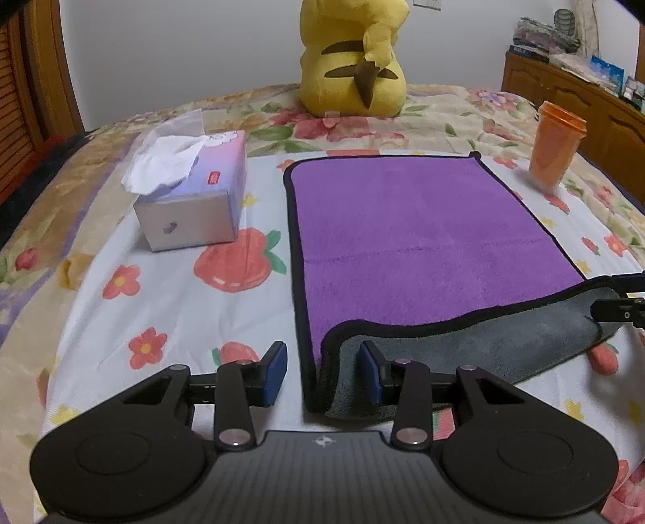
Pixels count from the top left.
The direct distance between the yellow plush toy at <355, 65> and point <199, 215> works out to 0.461 m.
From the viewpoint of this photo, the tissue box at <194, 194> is 0.224 m away.
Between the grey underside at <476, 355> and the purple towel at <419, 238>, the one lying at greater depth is the purple towel.
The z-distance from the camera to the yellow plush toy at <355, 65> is 0.472 m.
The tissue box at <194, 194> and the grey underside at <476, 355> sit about 0.242 m from each other.
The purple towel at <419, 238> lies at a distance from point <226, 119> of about 0.566 m.
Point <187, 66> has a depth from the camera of 1.113 m.
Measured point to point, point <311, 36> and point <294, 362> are 0.650 m apart.
